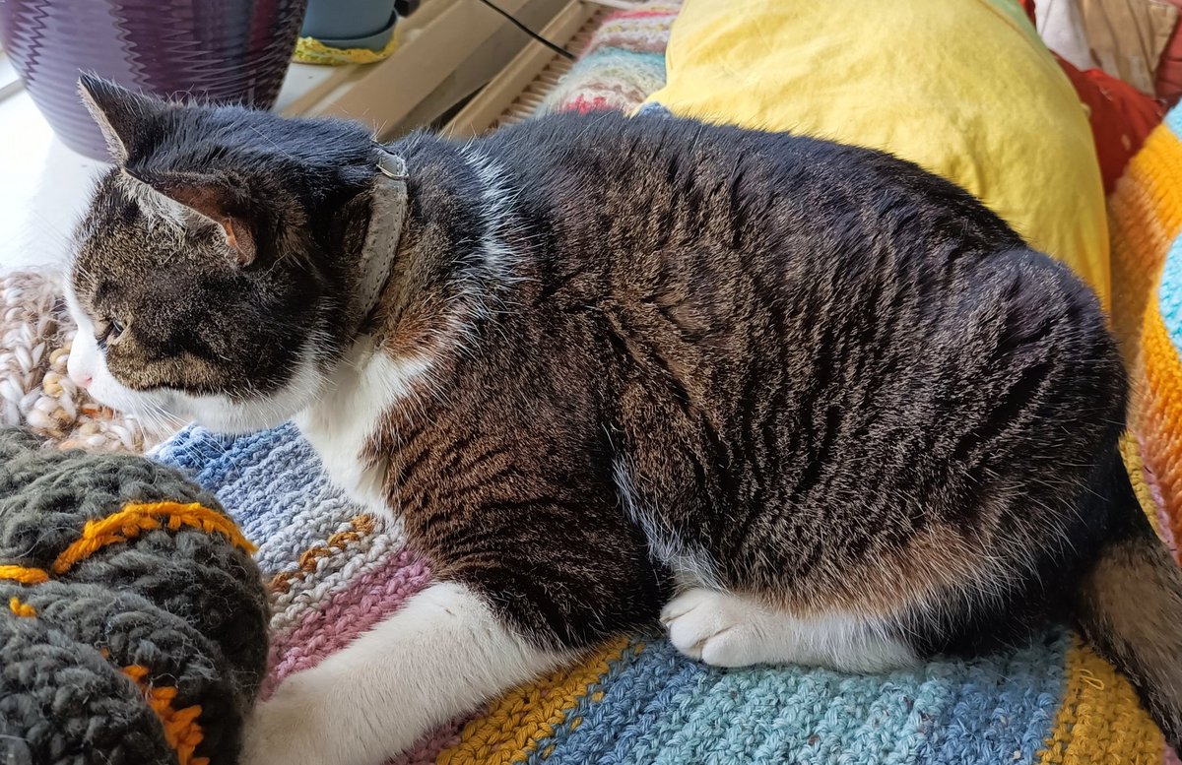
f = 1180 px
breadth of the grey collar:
1.1 centimeters.
